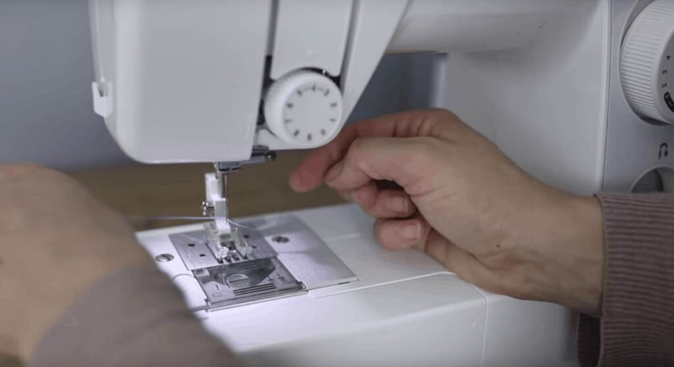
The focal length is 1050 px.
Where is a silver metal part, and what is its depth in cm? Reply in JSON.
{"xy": [259, 262], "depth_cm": 43.4}
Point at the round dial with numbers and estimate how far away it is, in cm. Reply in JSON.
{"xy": [304, 109], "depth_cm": 37.5}
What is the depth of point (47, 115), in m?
0.507
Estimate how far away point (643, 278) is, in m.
0.408
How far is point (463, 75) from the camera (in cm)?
49.6
